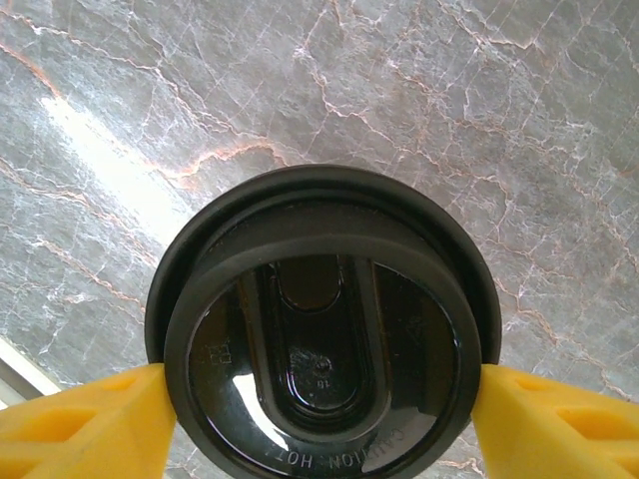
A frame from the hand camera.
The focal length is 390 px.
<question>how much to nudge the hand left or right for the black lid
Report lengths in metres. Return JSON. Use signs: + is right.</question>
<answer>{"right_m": -0.001}</answer>
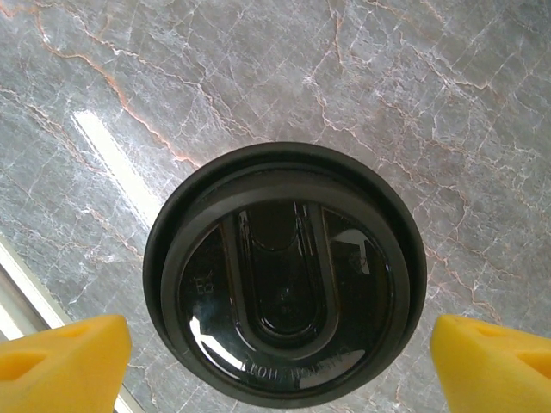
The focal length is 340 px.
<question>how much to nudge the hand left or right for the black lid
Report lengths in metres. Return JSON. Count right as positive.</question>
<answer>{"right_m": -0.005}</answer>
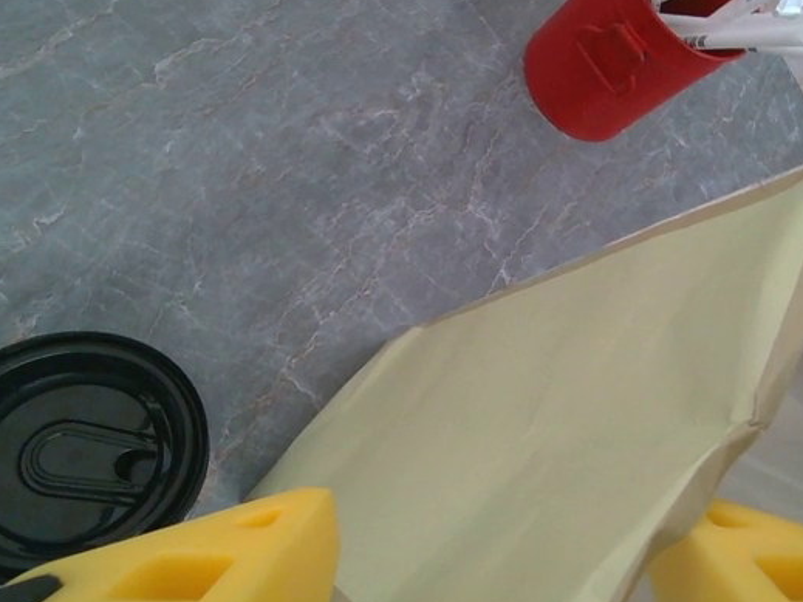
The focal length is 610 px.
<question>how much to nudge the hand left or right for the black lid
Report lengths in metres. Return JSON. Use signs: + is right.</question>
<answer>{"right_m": -0.156}</answer>
